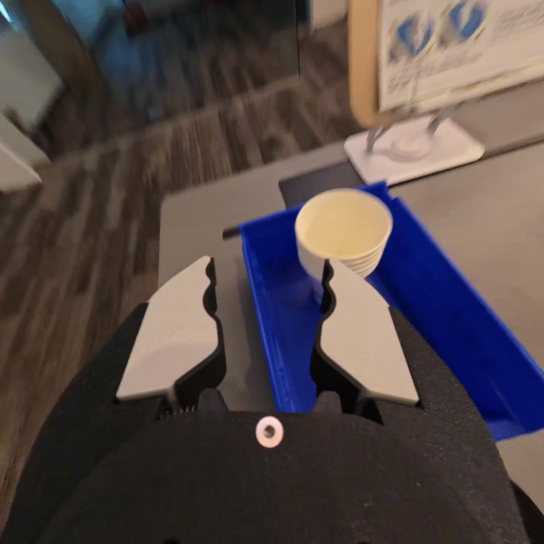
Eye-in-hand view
Prompt: From where this photo was taken, how far away is point (180, 292)?
Response: 0.3 feet

Prompt: What's the distance between point (523, 383) and point (61, 40)?
Response: 18.2 feet

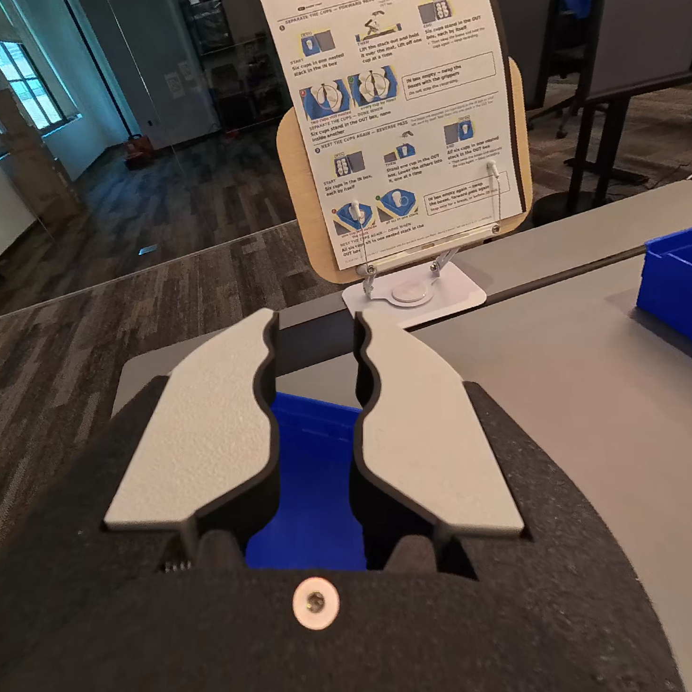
Prompt: From where this photo was taken, how far away is point (40, 333)?
Response: 7.6 feet

Prompt: What's the distance between point (354, 72) and point (40, 333)?
Response: 9.0 feet

